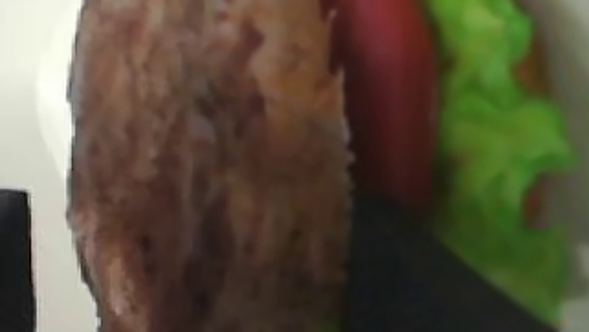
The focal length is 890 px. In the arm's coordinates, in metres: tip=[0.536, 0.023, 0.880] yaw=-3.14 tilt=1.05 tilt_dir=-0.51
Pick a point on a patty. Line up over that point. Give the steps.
Patty: at (206, 250)
Spot straight below the gripper: (220, 236)
Gap right in the image ~ -0.003 m
Gap up in the image ~ -0.002 m
Image right, in the arm's axes = (cos(yaw), sin(yaw)) = (cos(-3.14), sin(-3.14)) = (-1.000, -0.002)
Image up, in the arm's axes = (-sin(yaw), cos(yaw)) = (0.002, -1.000)
Move = gap right * image right + gap up * image up = -0.003 * (-1.000, -0.002) + (-0.002) * (0.002, -1.000) = (0.003, 0.002) m
New position = tip + move = (0.536, 0.023) + (0.003, 0.002) = (0.539, 0.025) m
Length of the move = sqrt(0.003**2 + 0.002**2) = 0.004 m
Lined up already (within 0.02 m)? 0.004 < 0.02, so yes
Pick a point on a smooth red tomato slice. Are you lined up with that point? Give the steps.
Smooth red tomato slice: at (380, 55)
Spot straight below the gripper: (220, 236)
Gap right in the image ~ 0.009 m
Gap up in the image ~ 0.026 m
Image right, in the arm's axes = (cos(yaw), sin(yaw)) = (cos(-3.14), sin(-3.14)) = (-1.000, -0.002)
Image up, in the arm's axes = (-sin(yaw), cos(yaw)) = (0.002, -1.000)
Move = gap right * image right + gap up * image up = 0.009 * (-1.000, -0.002) + 0.026 * (0.002, -1.000) = (-0.009, -0.026) m
New position = tip + move = (0.536, 0.023) + (-0.009, -0.026) = (0.527, -0.003) m
Length of the move = sqrt((-0.009)**2 + (-0.026)**2) = 0.028 m
Lined up (within 0.02 m)? 0.028 >= 0.02, so no
